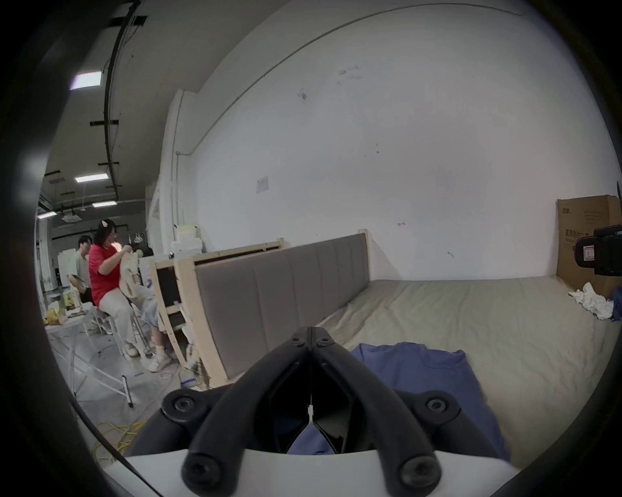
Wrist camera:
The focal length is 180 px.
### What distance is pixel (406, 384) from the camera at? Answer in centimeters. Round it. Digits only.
34

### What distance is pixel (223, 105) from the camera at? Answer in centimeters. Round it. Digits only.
225

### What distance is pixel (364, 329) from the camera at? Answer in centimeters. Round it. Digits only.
65

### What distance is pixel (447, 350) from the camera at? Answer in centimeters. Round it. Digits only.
41

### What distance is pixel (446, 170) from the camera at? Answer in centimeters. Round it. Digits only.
90

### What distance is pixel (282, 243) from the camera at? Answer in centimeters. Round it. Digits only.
177

